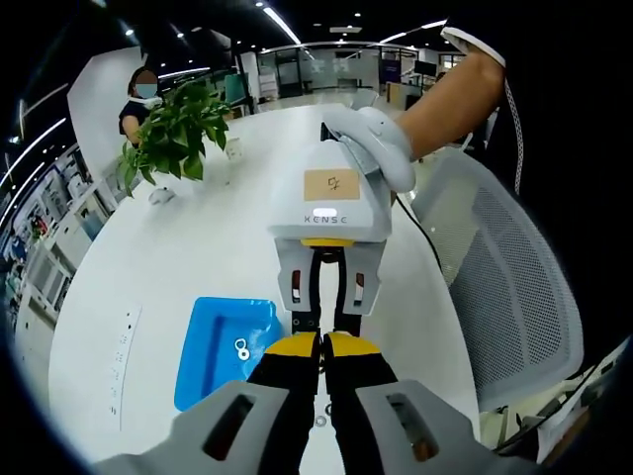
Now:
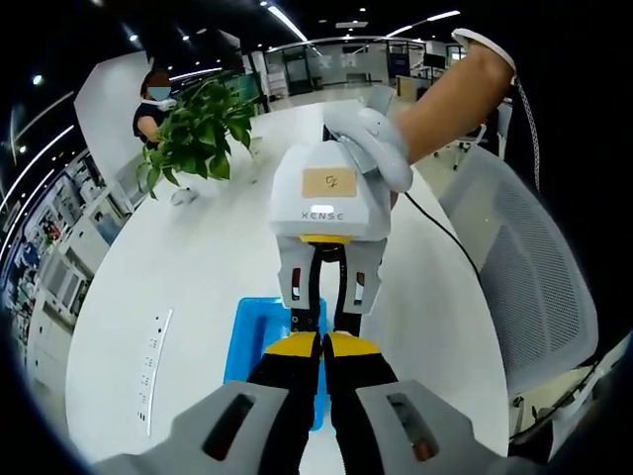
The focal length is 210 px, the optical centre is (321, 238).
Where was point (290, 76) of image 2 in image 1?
[281, 79]
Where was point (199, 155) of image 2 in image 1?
[173, 155]
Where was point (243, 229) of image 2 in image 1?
[212, 230]
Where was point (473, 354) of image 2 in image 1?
[437, 368]
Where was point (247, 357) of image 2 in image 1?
[203, 356]
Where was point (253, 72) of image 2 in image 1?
[241, 73]
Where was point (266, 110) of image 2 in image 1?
[251, 111]
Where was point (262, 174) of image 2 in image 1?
[236, 176]
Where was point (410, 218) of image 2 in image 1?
hidden
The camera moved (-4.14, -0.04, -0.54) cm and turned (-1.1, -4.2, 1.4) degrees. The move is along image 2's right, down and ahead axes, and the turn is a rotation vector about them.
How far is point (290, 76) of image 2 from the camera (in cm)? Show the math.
Match in image 1: (281, 79)
Lens distortion: too large to triangulate
Estimated depth ~ 495.5 cm
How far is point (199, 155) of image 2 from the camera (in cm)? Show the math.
Match in image 1: (173, 155)
Lens distortion: too large to triangulate
Estimated depth ~ 44.2 cm
